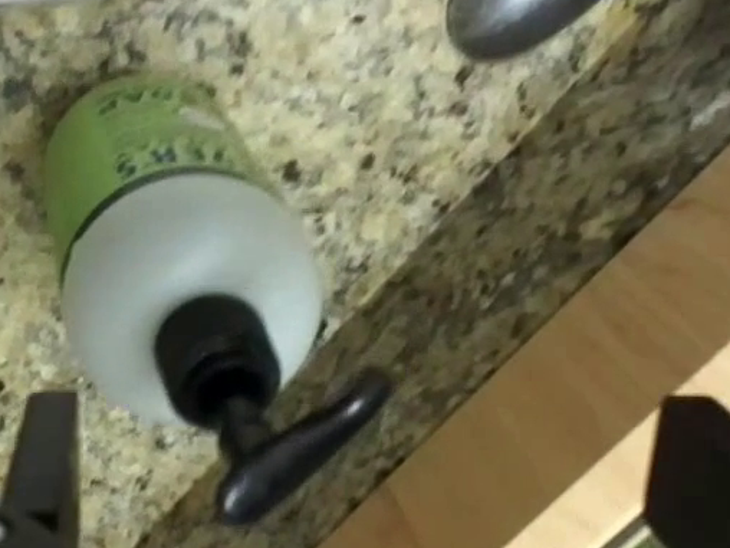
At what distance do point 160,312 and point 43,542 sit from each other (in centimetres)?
13.4

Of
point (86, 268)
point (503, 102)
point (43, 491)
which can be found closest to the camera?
point (43, 491)

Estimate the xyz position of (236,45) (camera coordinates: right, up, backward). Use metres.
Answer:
(-0.043, 0.076, -0.351)

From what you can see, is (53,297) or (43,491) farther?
(53,297)

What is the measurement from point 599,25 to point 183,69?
14.6 centimetres

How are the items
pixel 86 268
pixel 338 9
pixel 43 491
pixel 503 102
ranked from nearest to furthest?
1. pixel 43 491
2. pixel 86 268
3. pixel 338 9
4. pixel 503 102

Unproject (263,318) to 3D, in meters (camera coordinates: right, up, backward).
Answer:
(-0.024, -0.010, -0.245)

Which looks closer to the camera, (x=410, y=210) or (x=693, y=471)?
(x=693, y=471)

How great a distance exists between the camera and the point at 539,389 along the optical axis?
0.32m

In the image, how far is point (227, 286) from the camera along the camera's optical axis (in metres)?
0.24

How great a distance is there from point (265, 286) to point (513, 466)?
0.10 meters

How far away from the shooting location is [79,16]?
331 mm

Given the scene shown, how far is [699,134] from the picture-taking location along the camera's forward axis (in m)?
0.34

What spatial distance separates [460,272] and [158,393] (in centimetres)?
15.5

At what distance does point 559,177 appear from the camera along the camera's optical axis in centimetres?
37.2

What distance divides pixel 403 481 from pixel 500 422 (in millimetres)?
38

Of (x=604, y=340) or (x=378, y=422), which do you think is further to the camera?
(x=378, y=422)

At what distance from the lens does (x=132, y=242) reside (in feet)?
0.80

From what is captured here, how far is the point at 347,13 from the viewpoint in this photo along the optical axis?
0.36 metres

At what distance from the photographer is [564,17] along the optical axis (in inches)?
14.78

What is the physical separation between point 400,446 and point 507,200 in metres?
0.10

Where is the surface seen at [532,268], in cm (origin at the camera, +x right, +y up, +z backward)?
(5.2, 0.2, -35.4)

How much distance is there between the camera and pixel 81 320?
0.25 meters
